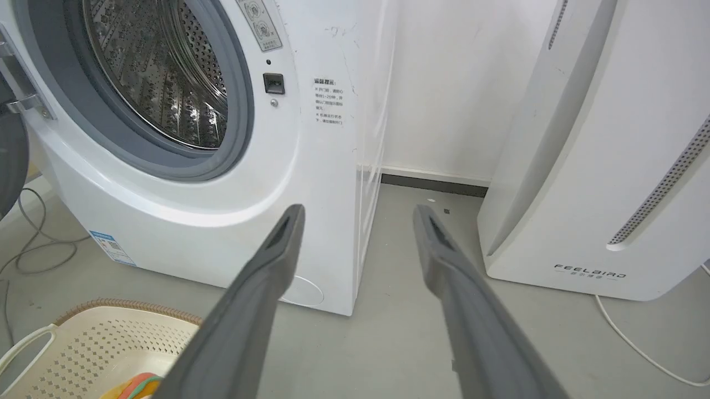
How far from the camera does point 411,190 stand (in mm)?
968

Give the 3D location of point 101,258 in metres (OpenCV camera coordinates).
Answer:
(-0.668, 0.164, 0.706)

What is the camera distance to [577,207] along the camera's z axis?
1.536 ft

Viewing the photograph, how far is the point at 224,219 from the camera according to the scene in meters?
0.46

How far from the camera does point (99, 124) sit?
1.383ft

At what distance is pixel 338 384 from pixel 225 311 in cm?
52.4

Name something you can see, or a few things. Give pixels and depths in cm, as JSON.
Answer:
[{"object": "basket", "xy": [110, 338], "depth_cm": 47.7}]

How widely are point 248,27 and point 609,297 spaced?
2.928 feet

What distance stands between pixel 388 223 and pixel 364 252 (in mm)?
230

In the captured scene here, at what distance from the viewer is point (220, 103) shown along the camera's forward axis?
2.232 feet

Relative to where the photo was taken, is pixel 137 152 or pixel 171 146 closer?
pixel 137 152

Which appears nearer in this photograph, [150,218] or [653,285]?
[150,218]

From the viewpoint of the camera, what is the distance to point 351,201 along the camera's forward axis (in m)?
0.36

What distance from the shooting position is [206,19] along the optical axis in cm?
27.3

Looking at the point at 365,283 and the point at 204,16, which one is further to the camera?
the point at 365,283

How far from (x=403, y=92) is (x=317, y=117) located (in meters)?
0.55

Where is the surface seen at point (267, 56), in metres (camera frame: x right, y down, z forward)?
(-0.091, -0.150, 0.289)

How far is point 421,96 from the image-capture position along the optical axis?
2.509 ft
